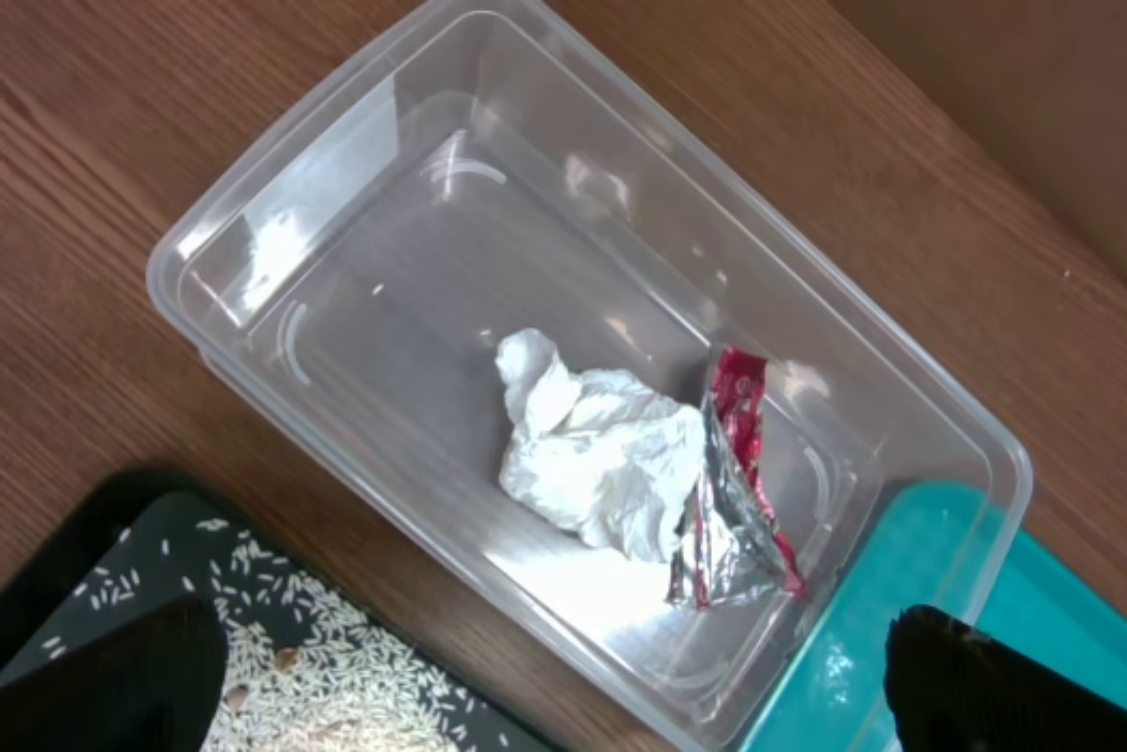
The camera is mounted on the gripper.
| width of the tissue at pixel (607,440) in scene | 8.9 cm. |
